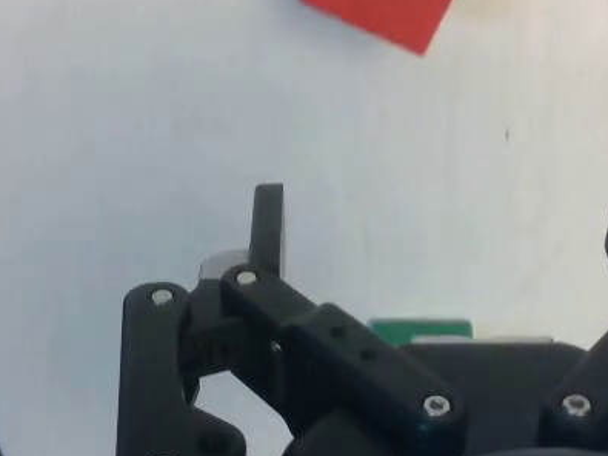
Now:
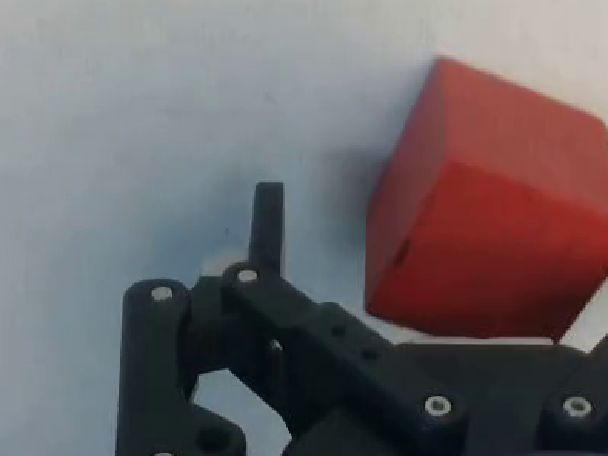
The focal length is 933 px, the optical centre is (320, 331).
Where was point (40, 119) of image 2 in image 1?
out of view
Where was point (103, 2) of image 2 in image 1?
out of view
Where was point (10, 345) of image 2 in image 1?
[29, 83]
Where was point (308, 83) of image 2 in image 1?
out of view
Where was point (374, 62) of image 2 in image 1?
out of view
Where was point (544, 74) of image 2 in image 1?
out of view
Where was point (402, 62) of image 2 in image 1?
out of view
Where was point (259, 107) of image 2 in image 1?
out of view
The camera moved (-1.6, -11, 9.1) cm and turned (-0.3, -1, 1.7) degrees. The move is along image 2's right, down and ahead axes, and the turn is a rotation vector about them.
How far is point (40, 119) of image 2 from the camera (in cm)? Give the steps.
In image 1: out of view, so can't triangulate
Depth by eye ≈ 25.9 cm
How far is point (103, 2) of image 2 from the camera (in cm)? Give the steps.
In image 1: out of view, so can't triangulate
Depth by eye ≈ 23.7 cm
